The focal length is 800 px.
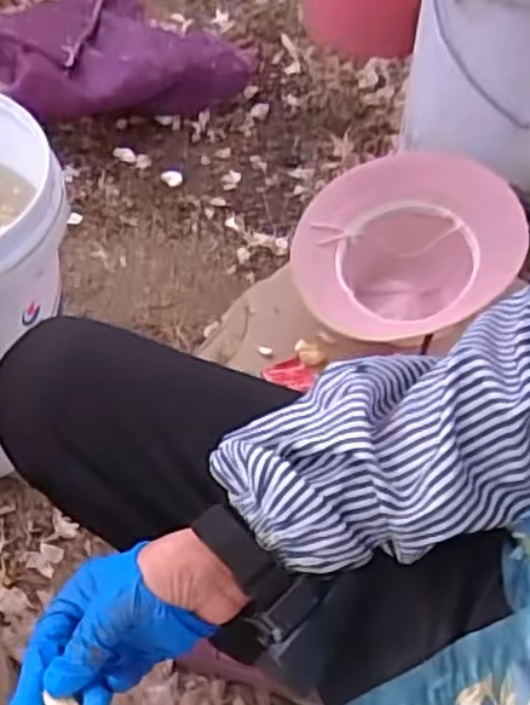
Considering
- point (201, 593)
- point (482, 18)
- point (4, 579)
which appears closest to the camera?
point (201, 593)

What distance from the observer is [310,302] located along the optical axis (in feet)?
3.524

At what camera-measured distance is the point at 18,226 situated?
28.67 inches

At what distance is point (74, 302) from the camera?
1.173 m

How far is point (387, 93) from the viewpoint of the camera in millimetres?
1513

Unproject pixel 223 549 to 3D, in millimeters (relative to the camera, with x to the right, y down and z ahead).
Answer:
(-23, 107, 422)

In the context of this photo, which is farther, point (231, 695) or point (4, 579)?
point (4, 579)

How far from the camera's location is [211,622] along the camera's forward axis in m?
0.427

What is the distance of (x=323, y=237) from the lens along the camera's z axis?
1.112m

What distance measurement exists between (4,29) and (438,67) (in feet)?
2.416

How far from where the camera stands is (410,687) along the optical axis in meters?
0.390

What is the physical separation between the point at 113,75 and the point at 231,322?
0.552 m

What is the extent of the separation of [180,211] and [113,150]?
0.659ft

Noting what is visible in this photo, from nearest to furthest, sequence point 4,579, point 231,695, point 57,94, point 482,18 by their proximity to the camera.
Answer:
point 231,695 < point 4,579 < point 482,18 < point 57,94

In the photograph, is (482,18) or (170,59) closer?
(482,18)

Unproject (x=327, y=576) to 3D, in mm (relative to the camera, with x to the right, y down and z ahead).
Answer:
(34, 124, 433)

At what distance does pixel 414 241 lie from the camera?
1.120 metres

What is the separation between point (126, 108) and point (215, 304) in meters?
0.457

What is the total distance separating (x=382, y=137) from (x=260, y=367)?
0.559 meters

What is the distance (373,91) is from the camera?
1517 millimetres

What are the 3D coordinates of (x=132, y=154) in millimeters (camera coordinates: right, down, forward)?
(-222, -318, 1387)

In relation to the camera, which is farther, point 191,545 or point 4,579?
point 4,579

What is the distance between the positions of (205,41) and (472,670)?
144.1cm
